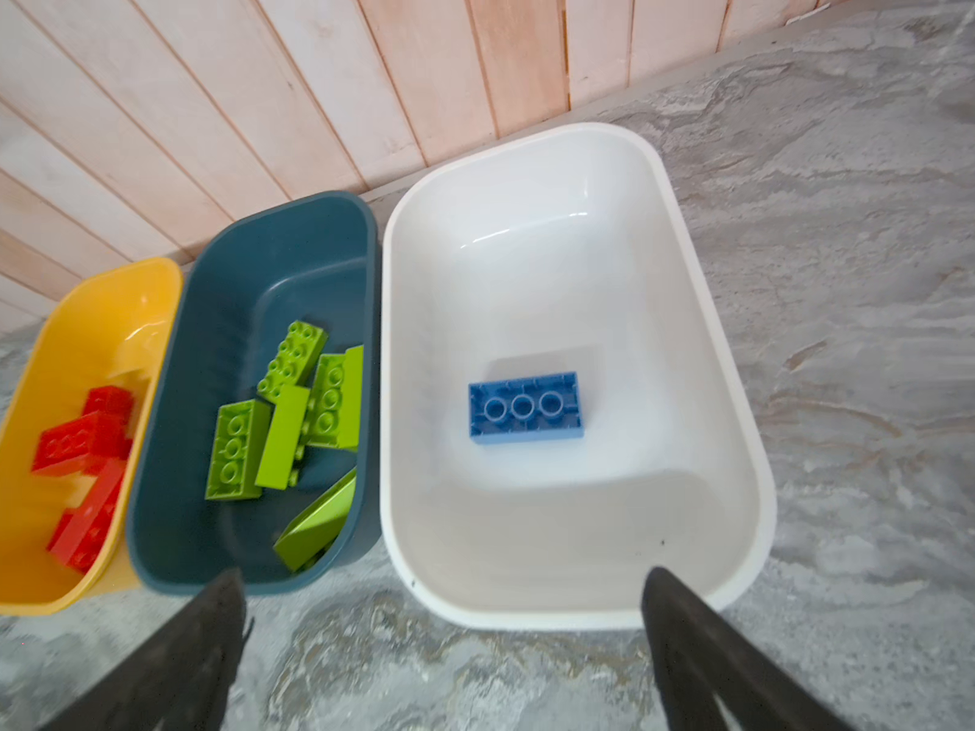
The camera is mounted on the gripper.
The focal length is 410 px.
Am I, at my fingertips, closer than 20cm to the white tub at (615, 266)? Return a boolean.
false
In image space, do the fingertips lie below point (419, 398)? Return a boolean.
true
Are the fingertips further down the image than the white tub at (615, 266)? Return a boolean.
true
